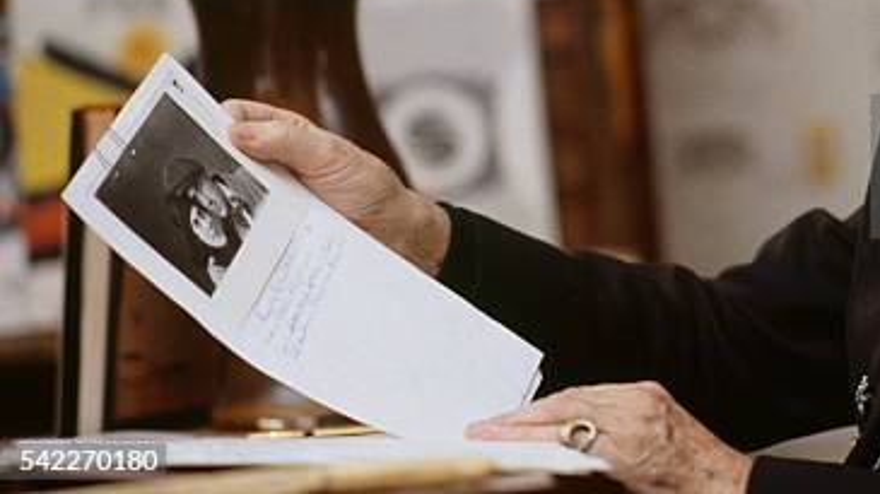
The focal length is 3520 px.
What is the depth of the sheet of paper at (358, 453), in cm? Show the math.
Edge pixels: (166, 447), (598, 459)
Actual span: about 22.4 cm
Span in pixels = sqrt((598 - 166)^2 + (459 - 447)^2) = 432 px
Depth = focal length * actual span / span in pixels = 3520 * 22.4 / 432 = 182.5 cm
